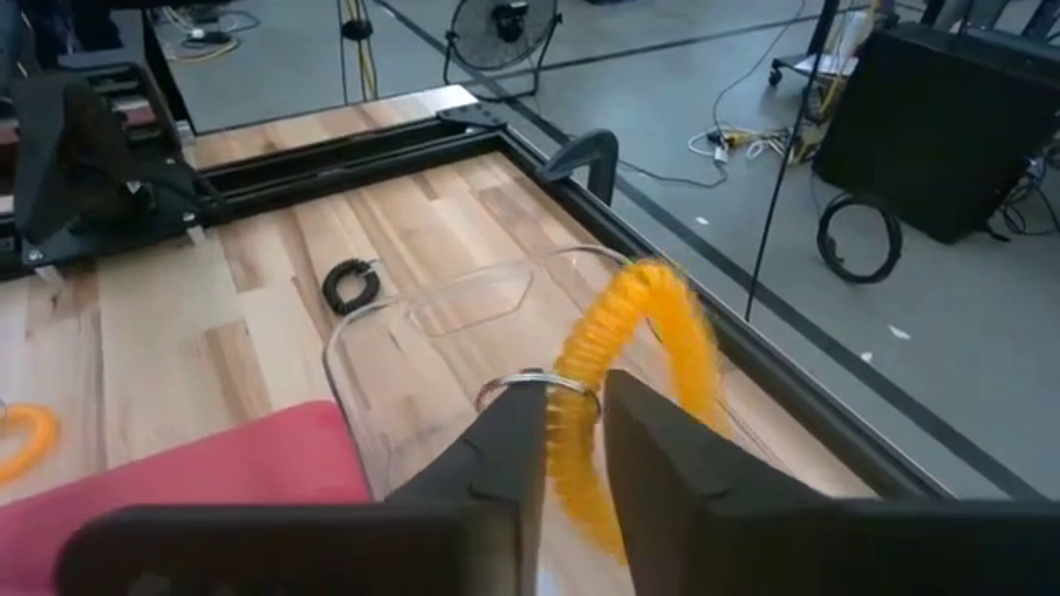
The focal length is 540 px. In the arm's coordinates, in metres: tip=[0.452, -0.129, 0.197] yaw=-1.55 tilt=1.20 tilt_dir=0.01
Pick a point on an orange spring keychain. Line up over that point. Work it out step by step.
Orange spring keychain: pixel (583, 351)
Where the gripper would land: (578, 392)
Error right in the image ≈ 0.001 m
Error up in the image ≈ 0.008 m
Image right, in the arm's axes = (cos(yaw), sin(yaw)) = (cos(-1.55), sin(-1.55)) = (0.021, -1.000)
Image up, in the arm's axes = (-sin(yaw), cos(yaw)) = (1.000, 0.021)
Move = error right · image right + error up · image up = 0.001 · (0.021, -1.000) + 0.008 · (1.000, 0.021) = (0.008, -0.001) m
Goal = tip + move = (0.452, -0.129) + (0.008, -0.001) = (0.460, -0.130) m
Distance to move = √(0.008² + (-0.001)²) = 0.008 m
Lined up before the move (within 0.02 m)? 0.008 < 0.02, so yes
